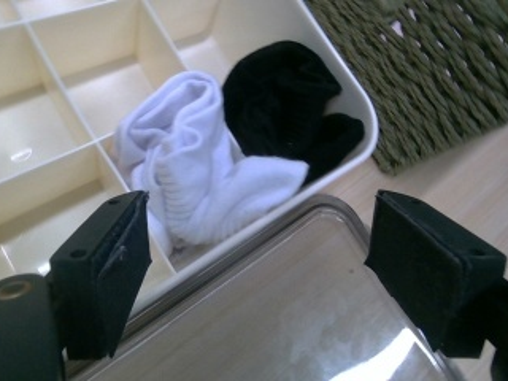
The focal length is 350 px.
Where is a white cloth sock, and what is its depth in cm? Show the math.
Pixel: (213, 194)
Endpoints: (148, 100), (254, 220)
Apparent span = √((254 − 148)² + (220 − 100)²) = 160 px
Physical span ≈ 6.8 cm
Distance = focal length × physical span ÷ apparent span = 350 × 6.8 ÷ 160 = 14.9 cm
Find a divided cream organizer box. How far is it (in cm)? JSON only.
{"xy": [23, 75], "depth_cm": 17.6}
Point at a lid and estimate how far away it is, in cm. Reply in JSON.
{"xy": [286, 313], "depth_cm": 20.2}
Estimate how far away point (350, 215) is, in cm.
23.5
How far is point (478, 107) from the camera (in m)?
0.18
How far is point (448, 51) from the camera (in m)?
0.18
